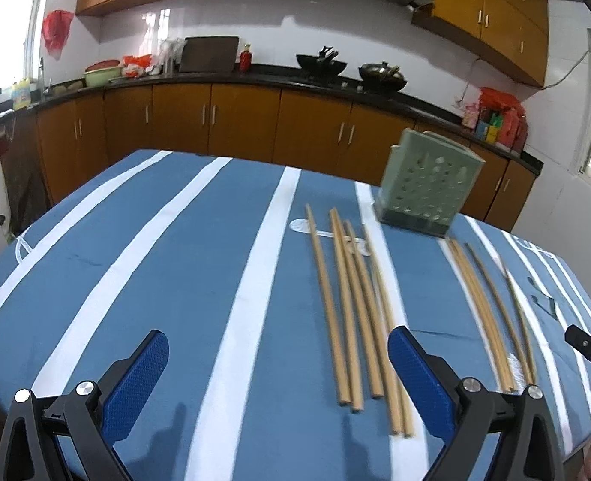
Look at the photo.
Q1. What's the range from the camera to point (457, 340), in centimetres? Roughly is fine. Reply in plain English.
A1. Point (457, 340) appears at a camera distance of 22 cm.

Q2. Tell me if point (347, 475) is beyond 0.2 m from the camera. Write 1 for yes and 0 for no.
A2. 0

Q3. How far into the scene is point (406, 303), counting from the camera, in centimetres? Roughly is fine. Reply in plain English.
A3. From where the picture was taken, point (406, 303) is about 25 cm away.

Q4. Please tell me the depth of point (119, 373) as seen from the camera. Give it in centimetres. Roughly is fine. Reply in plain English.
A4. The range from the camera to point (119, 373) is 7 cm.

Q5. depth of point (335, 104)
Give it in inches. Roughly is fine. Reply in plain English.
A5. In camera coordinates, point (335, 104) has a depth of 50 in.

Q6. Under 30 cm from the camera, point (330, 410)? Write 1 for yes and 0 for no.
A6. 1

